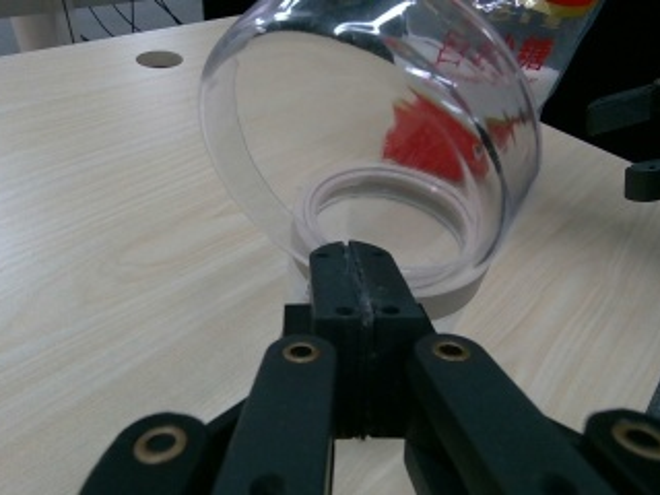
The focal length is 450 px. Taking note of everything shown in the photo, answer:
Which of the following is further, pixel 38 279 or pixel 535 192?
pixel 535 192

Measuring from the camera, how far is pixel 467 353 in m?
0.073

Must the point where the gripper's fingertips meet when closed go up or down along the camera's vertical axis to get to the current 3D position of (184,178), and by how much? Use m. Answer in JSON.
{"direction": "up", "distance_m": 0.060}

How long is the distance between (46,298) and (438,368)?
9.46 inches

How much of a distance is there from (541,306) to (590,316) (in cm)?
3.2

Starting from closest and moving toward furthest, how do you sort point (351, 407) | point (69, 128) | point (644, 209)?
1. point (351, 407)
2. point (69, 128)
3. point (644, 209)

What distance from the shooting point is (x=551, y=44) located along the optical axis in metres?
0.301

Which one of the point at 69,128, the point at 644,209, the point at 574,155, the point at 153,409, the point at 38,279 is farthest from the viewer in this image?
the point at 574,155

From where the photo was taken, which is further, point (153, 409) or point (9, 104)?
point (9, 104)

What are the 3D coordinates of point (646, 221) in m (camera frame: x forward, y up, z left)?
(0.378, 0.021, -0.261)

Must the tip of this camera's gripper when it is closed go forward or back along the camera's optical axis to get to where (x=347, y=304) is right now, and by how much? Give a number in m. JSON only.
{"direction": "back", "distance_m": 0.027}

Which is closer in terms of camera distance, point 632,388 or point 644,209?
point 632,388

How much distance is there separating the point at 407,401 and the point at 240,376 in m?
0.157

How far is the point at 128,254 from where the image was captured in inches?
10.61

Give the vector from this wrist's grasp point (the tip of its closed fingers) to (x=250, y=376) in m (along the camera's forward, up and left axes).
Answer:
(0.110, -0.057, 0.045)

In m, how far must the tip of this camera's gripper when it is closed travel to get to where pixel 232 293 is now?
0.160

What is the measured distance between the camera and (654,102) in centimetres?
31.5

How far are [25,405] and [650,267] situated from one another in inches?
15.79

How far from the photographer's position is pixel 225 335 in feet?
0.784

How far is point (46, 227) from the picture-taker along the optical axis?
0.903 ft

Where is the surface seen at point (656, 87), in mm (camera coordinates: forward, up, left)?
(312, 109, -222)

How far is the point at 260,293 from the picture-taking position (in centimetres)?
26.3

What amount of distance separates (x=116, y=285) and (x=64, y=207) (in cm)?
8.5

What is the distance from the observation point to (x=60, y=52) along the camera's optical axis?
1.522 ft

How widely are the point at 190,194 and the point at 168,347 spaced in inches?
5.09

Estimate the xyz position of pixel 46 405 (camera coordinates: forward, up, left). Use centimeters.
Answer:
(19.6, -7.2, 12.9)

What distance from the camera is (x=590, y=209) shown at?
1.248 ft
